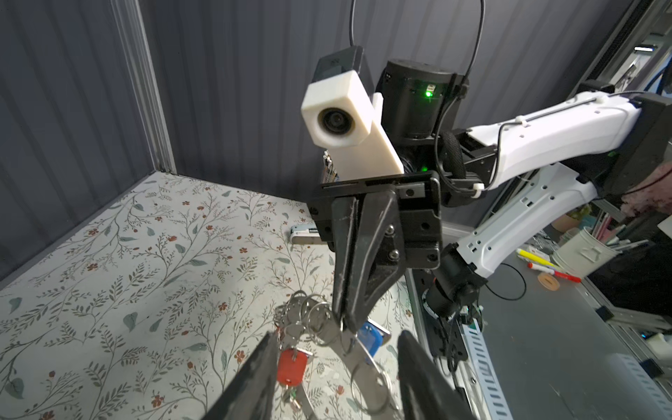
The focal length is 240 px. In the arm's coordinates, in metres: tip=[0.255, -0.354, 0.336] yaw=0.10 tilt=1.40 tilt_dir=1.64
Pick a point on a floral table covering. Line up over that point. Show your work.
Floral table covering: pixel (136, 320)
Going straight down, the gripper lands: below the image
Error right in the image ~ -0.274 m
Error up in the image ~ 0.167 m
Image right, in the arm's axes = (cos(yaw), sin(yaw)) = (cos(0.10), sin(0.10)) = (0.995, 0.100)
Image up, in the arm's axes = (-sin(yaw), cos(yaw)) = (-0.100, 0.995)
Move = error right * image right + error up * image up = -0.274 * (0.995, 0.100) + 0.167 * (-0.100, 0.995) = (-0.289, 0.139) m
Target = tip + move = (0.255, -0.354) + (-0.289, 0.139) = (-0.034, -0.215) m
Distance to move = sqrt((-0.289)**2 + 0.139**2) = 0.321 m
Lined up before the move (within 0.02 m)? 0.321 >= 0.02, so no
